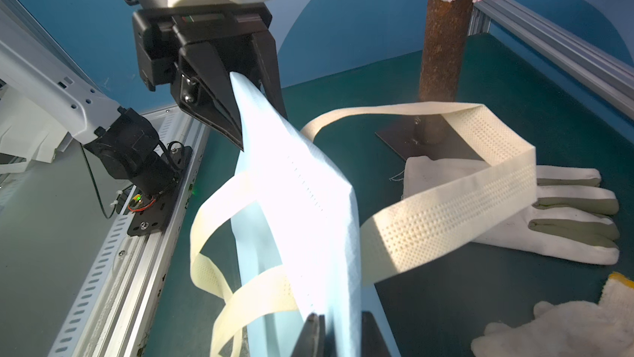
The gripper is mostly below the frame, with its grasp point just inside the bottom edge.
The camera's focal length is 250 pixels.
| the brown trunk forward distance from tips along the approach axis | 0.279 metres |
| jaw alignment to the brown trunk | Right 0.133 metres and up 0.120 metres |
